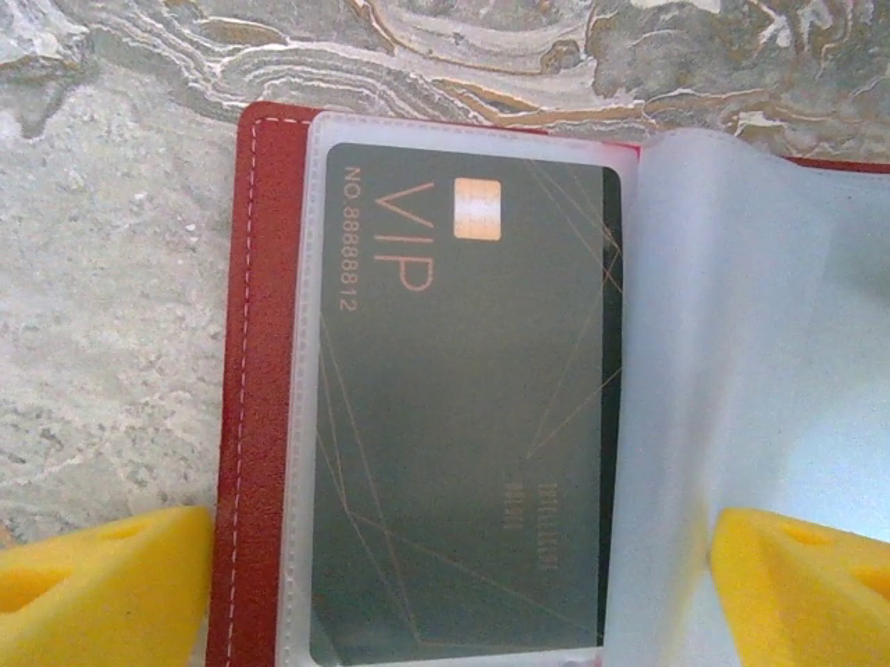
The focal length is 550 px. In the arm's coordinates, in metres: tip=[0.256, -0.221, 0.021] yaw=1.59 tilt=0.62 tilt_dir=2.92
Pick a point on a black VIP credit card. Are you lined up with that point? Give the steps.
Black VIP credit card: pixel (470, 361)
Spot straight below the gripper: (459, 539)
Offset right in the image ≈ 0.002 m
Offset up in the image ≈ 0.030 m
Image right, in the arm's axes = (cos(yaw), sin(yaw)) = (cos(1.59), sin(1.59)) = (-0.019, 1.000)
Image up, in the arm's axes = (-sin(yaw), cos(yaw)) = (-1.000, -0.019)
Move = offset right * image right + offset up * image up = 0.002 * (-0.019, 1.000) + 0.030 * (-1.000, -0.019) = (-0.030, 0.001) m
New position = tip + move = (0.256, -0.221) + (-0.030, 0.001) = (0.226, -0.220) m
Distance to move = sqrt((-0.030)^2 + 0.001^2) = 0.030 m
Lined up (within 0.02 m)? 0.030 >= 0.02, so no
